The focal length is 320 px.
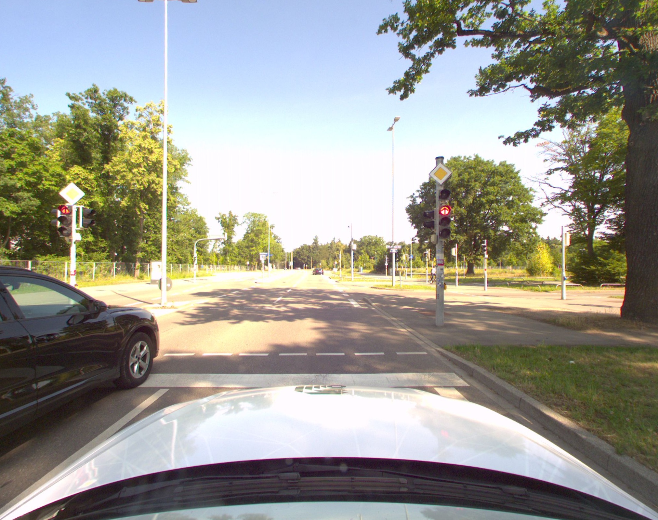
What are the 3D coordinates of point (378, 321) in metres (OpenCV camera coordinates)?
(1.34, 1.68, 8.70)

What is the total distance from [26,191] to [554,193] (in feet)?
144

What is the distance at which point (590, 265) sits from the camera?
23.7m

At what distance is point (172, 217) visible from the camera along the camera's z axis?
5874 cm

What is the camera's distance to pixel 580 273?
2494cm

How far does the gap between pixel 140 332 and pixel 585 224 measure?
28999 mm

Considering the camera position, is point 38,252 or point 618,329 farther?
point 38,252

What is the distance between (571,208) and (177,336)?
29.8 meters

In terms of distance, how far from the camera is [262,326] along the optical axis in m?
8.14

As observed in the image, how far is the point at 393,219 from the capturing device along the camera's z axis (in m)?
23.8

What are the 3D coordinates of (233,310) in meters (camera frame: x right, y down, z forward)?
(-3.46, 1.79, 11.13)

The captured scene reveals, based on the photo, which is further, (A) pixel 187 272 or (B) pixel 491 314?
(A) pixel 187 272

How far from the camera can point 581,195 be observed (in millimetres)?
24804

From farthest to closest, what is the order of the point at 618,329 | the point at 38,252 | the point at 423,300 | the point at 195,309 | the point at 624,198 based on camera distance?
the point at 38,252 → the point at 423,300 → the point at 195,309 → the point at 624,198 → the point at 618,329

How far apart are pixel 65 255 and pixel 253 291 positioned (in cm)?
2451

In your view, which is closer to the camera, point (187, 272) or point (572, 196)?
point (572, 196)

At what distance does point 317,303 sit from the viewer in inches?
527

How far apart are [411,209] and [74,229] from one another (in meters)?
47.6

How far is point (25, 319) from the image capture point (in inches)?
98.1

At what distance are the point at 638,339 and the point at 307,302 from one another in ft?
32.6

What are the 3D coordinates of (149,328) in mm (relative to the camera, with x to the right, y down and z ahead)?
(-2579, 975, 4389)

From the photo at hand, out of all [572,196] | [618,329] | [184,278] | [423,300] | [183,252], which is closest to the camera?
[618,329]

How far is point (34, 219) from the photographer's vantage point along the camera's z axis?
27222mm
